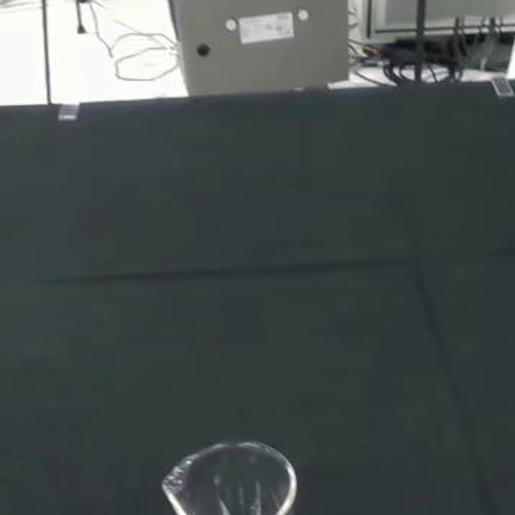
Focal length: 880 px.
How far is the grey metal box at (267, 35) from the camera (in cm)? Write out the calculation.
Actual size ≈ 39.0 cm
Opposite edges: (177, 37), (346, 34)
Size in the image = √((346 - 177)² + (37 - 34)²) = 169 px
Depth = focal length × actual size / size in the image = 880 × 39.0 / 169 = 203.1 cm
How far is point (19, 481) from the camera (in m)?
0.60
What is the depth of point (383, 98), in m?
1.01
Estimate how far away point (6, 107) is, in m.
1.00
